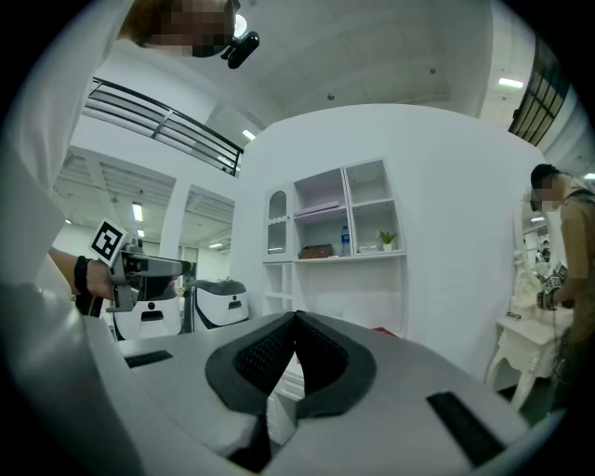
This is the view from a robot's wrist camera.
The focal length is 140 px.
**If you measured straight from the spot at (212, 271) to the spot at (308, 178) with a ruler, what would you get?**
563 cm

**camera to the spot at (306, 225) distance pls**
118 cm

**Estimate how far from the lens the spot at (297, 135) is.**
159 cm

**please estimate depth for the spot at (261, 147)**
207 cm

**What's the range from the camera to the spot at (363, 151)?**
105 cm

**If I'm looking through this camera, how far away is the spot at (308, 178)?**
104 cm

**Given 300 cm, is the spot at (191, 187) nearer the camera than that? (Y/N)**
Y

**In this picture, how far from the camera is the spot at (212, 271)?**
507 cm

